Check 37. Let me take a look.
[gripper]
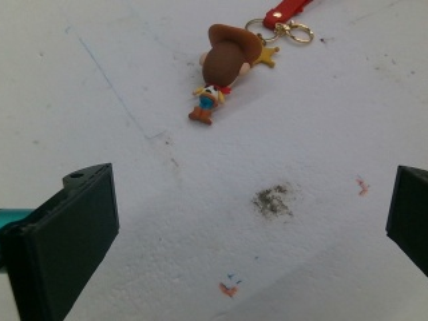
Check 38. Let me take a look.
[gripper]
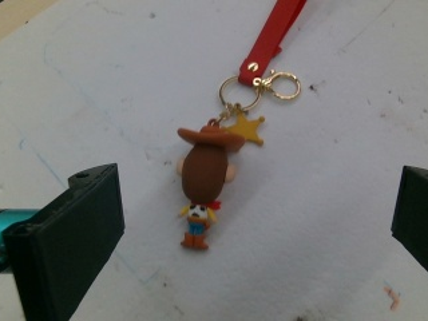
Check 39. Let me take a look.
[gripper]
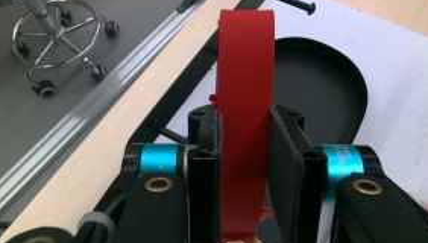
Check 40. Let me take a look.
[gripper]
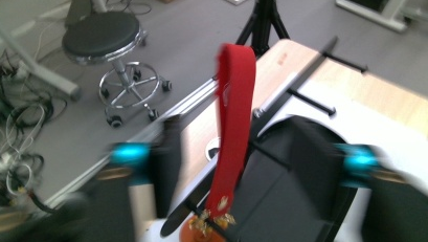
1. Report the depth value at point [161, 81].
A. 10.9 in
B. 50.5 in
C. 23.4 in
B
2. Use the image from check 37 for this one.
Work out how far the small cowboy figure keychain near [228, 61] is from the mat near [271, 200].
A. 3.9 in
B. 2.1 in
A
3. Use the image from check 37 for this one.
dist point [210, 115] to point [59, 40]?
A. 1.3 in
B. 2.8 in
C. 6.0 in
C
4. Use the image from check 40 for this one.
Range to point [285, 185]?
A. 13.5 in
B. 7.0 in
A
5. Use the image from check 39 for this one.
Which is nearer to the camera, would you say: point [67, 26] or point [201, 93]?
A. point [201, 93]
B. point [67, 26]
A
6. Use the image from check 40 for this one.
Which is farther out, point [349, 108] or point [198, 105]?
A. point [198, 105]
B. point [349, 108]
A
